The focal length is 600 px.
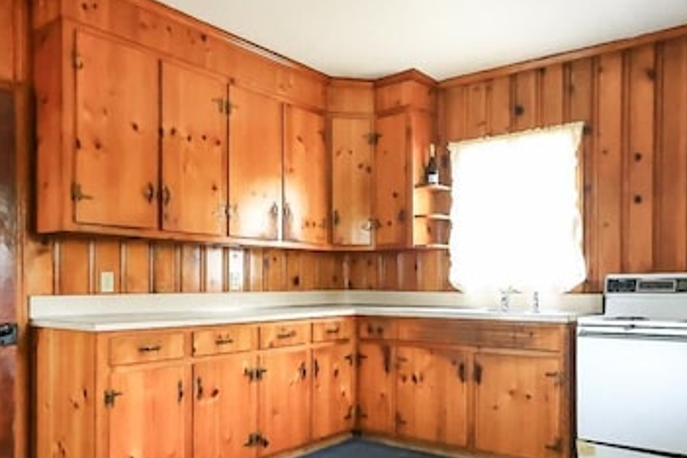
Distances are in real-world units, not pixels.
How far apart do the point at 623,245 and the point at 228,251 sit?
2.52m

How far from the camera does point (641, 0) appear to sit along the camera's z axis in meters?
3.12

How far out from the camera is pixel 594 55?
147 inches

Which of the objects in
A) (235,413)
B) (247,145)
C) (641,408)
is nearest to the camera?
(641,408)

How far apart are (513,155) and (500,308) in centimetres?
105

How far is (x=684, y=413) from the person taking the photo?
8.80ft

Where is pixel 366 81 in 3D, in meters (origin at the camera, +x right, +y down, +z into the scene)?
(0.19, -1.09, 4.55)

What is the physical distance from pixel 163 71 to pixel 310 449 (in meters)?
2.45

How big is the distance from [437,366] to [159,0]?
2656 mm

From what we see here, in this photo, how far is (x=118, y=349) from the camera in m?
2.82

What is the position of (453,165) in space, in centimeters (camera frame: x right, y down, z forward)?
(81, -46, 437)

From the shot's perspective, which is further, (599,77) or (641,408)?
(599,77)

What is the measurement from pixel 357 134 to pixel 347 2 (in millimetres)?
1331

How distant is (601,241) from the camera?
11.9ft

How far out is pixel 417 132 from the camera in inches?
172

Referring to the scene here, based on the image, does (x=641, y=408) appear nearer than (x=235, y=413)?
Yes

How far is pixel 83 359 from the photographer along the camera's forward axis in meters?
2.80

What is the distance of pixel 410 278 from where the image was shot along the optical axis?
14.9ft

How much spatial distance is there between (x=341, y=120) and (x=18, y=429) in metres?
2.85

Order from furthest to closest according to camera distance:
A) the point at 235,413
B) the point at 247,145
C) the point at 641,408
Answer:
the point at 247,145
the point at 235,413
the point at 641,408

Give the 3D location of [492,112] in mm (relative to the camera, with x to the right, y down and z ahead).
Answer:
(1060, -812, 4225)

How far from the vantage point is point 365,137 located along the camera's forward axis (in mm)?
4524
